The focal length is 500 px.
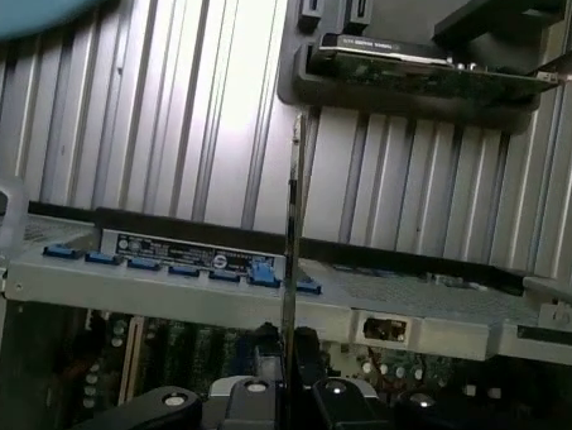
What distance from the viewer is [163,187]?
37.8 cm

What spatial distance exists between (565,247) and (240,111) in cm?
28.9

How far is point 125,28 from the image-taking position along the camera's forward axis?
37.1cm

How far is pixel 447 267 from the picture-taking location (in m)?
0.40

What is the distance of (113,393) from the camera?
365 mm

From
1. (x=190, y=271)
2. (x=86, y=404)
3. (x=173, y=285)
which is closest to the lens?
(x=173, y=285)

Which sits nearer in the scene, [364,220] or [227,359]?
[227,359]

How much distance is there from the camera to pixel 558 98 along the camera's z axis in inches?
16.71

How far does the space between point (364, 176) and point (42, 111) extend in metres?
0.26

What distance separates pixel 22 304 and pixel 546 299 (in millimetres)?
321

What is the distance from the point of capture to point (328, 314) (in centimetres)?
23.2

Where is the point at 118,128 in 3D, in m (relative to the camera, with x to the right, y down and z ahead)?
(-0.129, -0.067, 0.372)

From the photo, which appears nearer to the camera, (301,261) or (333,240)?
(301,261)

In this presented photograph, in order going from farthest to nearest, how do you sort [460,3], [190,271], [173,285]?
[460,3], [190,271], [173,285]

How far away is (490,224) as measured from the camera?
420 millimetres

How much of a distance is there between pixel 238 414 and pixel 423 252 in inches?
13.32

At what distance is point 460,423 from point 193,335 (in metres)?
0.30

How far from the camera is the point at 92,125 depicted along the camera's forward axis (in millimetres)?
369

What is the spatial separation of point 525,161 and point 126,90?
1.074 ft

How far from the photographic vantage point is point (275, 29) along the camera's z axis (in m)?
0.39

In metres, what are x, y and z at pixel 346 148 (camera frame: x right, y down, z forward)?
(0.048, -0.053, 0.403)

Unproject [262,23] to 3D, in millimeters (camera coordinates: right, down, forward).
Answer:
(-19, -150, 386)
